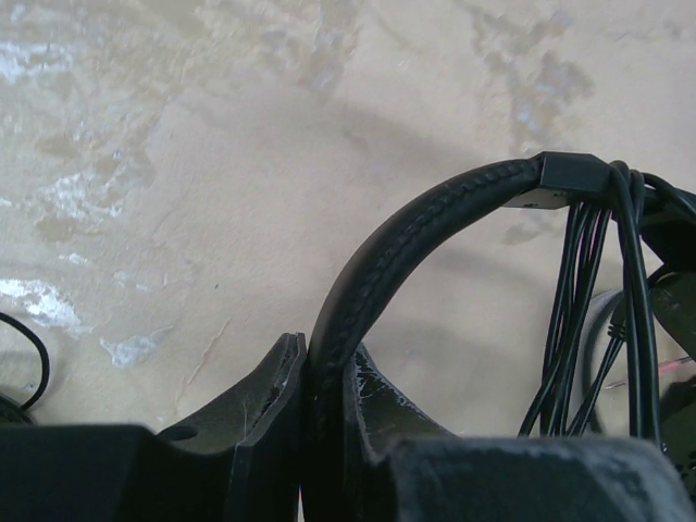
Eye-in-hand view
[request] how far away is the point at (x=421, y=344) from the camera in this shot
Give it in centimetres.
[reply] 27.6
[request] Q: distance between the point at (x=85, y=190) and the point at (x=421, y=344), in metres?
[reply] 0.193
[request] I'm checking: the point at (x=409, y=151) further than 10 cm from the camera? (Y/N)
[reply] Y
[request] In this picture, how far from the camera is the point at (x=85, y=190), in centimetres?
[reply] 20.9
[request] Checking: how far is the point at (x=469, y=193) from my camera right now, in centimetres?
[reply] 12.4
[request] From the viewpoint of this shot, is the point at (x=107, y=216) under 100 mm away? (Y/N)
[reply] N
